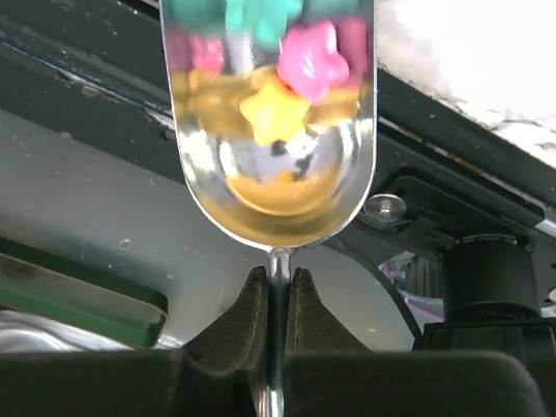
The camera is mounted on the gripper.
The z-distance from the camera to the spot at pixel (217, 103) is 0.117 metres.
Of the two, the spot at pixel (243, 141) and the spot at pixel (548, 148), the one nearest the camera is the spot at pixel (243, 141).
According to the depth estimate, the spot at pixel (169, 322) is 0.566 metres from the camera.
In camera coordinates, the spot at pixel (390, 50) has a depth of 0.203 metres.
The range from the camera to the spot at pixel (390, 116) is 0.239 metres.
